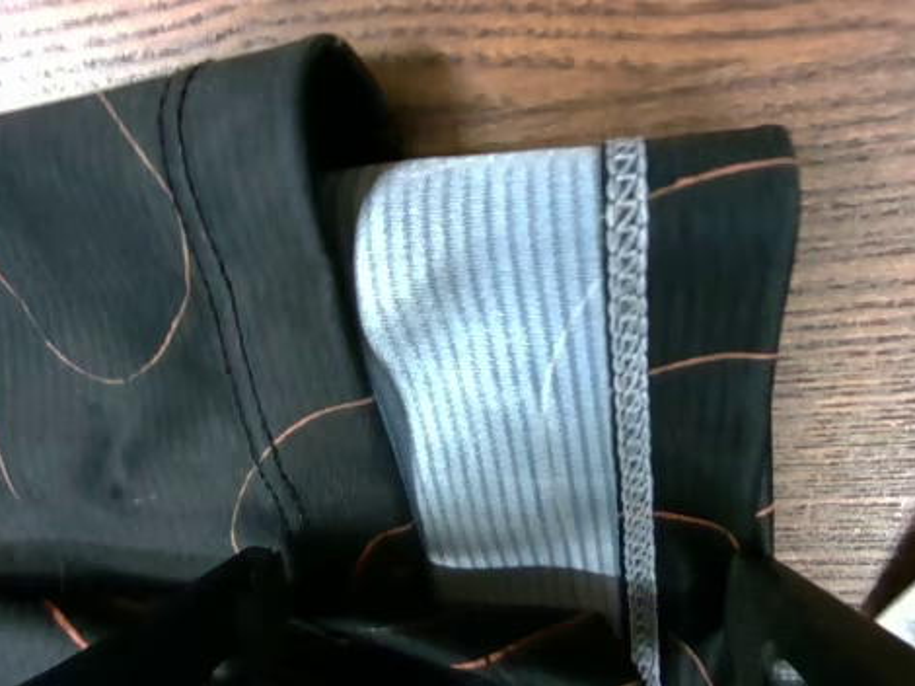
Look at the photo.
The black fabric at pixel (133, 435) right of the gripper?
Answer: No.
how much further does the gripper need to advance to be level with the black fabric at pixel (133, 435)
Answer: 0.4 inches.
